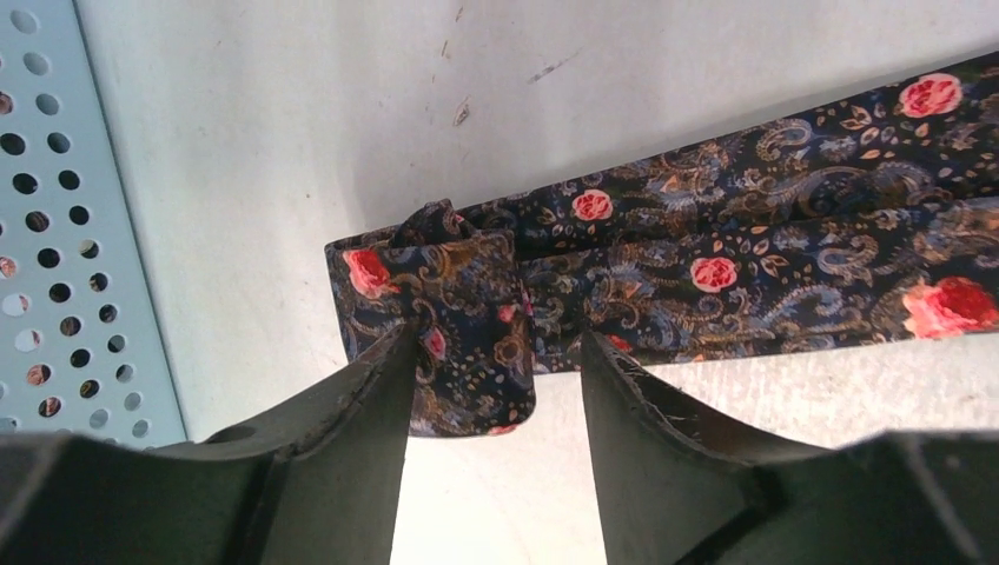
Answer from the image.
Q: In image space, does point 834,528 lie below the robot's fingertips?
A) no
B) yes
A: B
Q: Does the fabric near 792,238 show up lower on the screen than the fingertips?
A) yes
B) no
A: B
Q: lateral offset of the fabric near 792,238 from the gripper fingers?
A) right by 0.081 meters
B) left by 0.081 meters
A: A
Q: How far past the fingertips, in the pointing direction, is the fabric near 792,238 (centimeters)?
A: 1.5 centimeters
